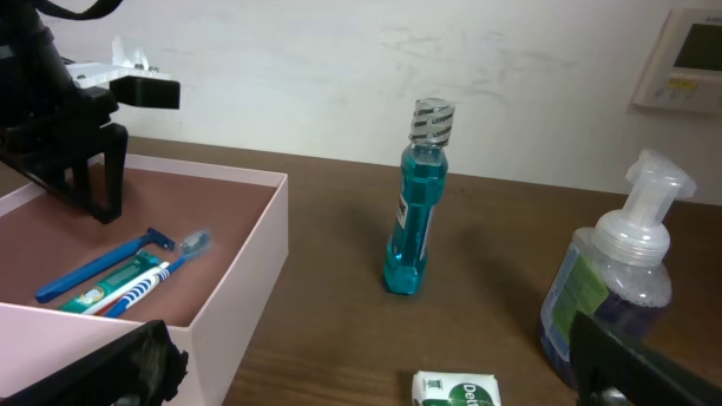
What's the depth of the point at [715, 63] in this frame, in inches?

Around 20.1 in.

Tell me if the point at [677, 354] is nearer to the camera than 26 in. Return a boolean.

true

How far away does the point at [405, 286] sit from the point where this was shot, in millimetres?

Maybe 354 mm.

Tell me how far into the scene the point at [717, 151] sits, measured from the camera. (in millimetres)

Around 572 mm.

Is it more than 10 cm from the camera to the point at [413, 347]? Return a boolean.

true

